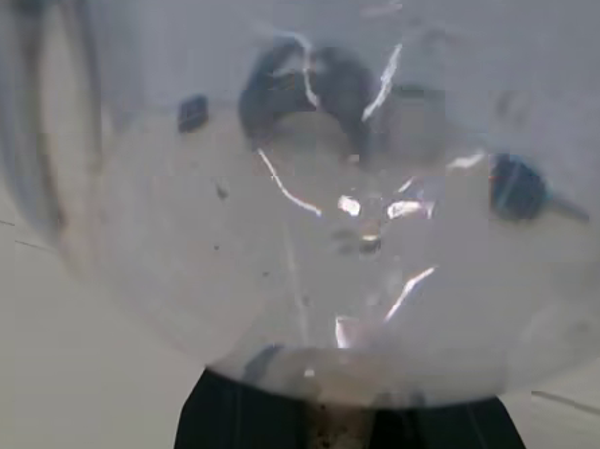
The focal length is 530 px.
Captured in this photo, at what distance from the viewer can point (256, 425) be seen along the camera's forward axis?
0.061 m

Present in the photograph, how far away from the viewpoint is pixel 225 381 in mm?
66

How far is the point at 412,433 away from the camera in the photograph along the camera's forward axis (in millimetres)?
65

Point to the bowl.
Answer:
[342, 187]

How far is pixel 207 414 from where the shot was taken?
0.062m

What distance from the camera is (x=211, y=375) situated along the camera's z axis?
66 millimetres

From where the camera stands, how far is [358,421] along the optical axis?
0.072 m

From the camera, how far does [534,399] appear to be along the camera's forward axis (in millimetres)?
177
